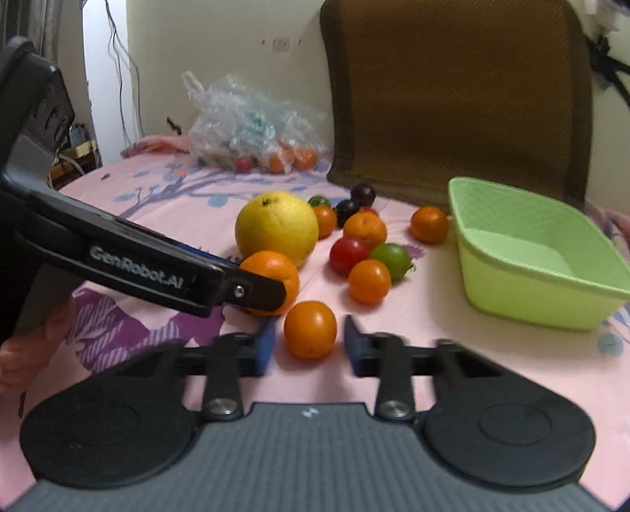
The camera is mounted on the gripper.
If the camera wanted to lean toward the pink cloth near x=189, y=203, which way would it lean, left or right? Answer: Left
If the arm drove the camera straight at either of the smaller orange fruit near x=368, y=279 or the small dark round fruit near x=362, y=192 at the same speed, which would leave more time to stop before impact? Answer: The small dark round fruit
